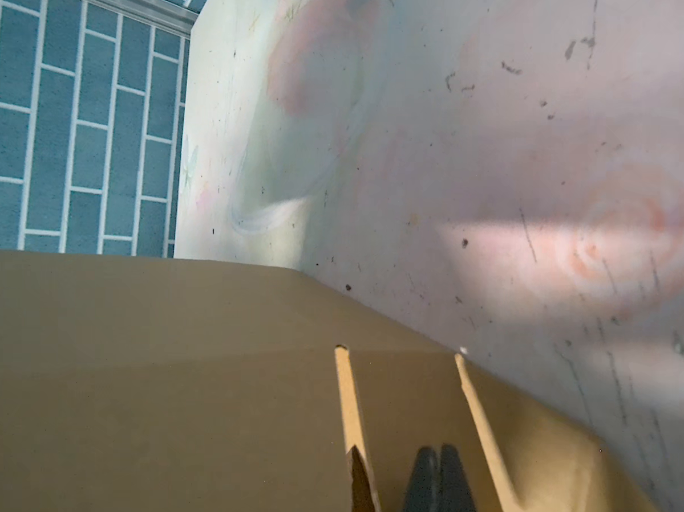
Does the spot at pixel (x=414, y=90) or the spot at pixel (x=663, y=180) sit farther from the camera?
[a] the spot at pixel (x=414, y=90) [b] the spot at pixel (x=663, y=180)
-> a
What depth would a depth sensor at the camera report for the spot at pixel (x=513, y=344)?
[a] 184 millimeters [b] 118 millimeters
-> b
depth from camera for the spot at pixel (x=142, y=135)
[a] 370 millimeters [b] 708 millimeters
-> b
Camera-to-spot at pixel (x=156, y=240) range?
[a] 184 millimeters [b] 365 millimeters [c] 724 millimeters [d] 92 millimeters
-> c
